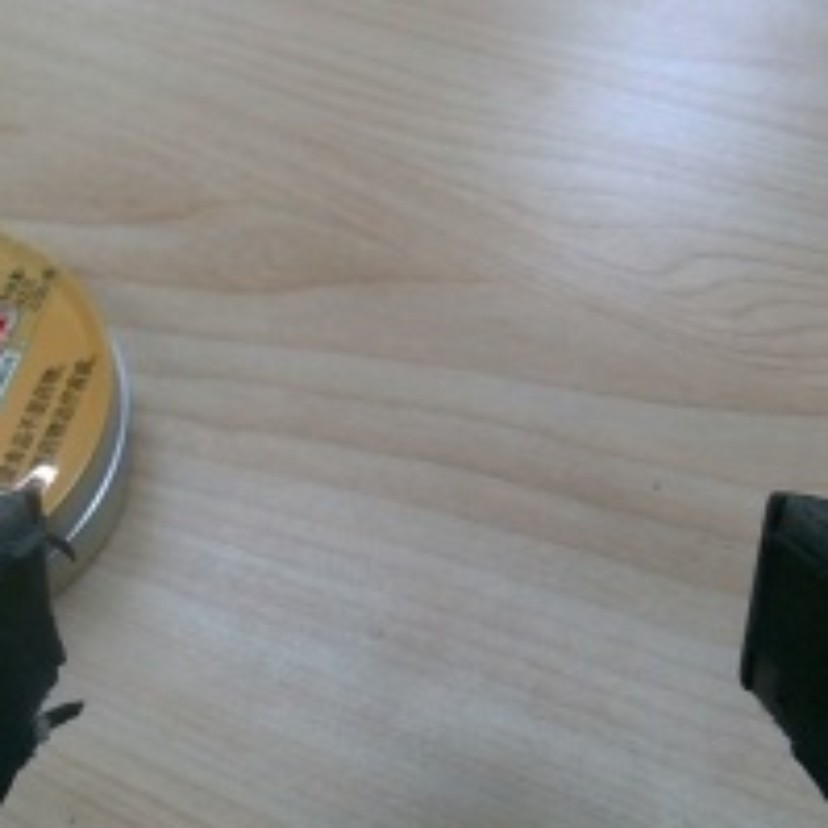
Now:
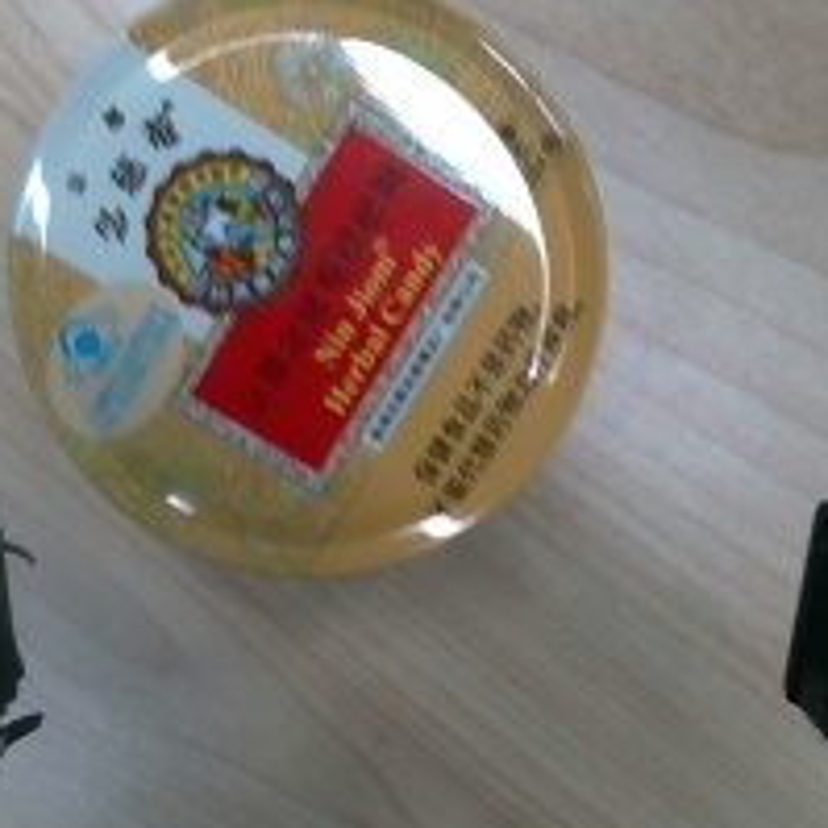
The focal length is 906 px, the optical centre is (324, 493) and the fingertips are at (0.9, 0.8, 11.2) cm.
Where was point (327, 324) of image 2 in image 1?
out of view
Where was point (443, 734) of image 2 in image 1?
[135, 796]
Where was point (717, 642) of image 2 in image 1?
[373, 638]
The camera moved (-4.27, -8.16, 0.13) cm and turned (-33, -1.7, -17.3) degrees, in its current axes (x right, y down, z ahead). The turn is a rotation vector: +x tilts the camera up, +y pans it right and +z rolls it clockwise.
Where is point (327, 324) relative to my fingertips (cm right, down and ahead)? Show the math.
In image 1: out of view, so can't triangulate
Depth ≈ 10.3 cm
Right of the camera = (x − centre x) × depth ÷ focal length = (327 − 324) × 10.3 ÷ 906 = 0.0 cm
Down from the camera = (y − centre y) × depth ÷ focal length = (324 − 493) × 10.3 ÷ 906 = -1.9 cm
From the fingertips = (right, down, depth) − fingertips = (0.0, -1.9, 10.3) − (0.9, 0.8, 11.2) = (-0.9, -2.7, -0.9) cm
Would closing now pinch that exact spot? no
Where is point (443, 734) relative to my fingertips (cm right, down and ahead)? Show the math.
In image 1: (135, 796)
Lens distortion: small
Without the rotation = (135, 796) rotated by (33, 1.7, 17.3) degrees = (163, 200)
Disparity in y = 200 − 734 = -534 px
Pixels from centre = 200 − 493 = -293 px
Depth = (focal length × move down − pixels from centre × move ahead) ÷ disparity = (906 × (-8.16) − (-293) × 0.13) ÷ (-534) = (-7392.96 − (-38.09)) ÷ (-534) = -7354.87 ÷ (-534) = 13.8 cm
Right of the camera = (x − centre x) × depth ÷ focal length = (443 − 324) × 13.8 ÷ 906 = 1.8 cm
Down from the camera = (y − centre y) × depth ÷ focal length = (734 − 493) × 13.8 ÷ 906 = 3.7 cm
From the fingertips = (right, down, depth) − fingertips = (1.8, 3.7, 13.8) − (0.9, 0.8, 11.2) = (0.9, 2.9, 2.6) cm
Would closing now pinch that exact spot? no
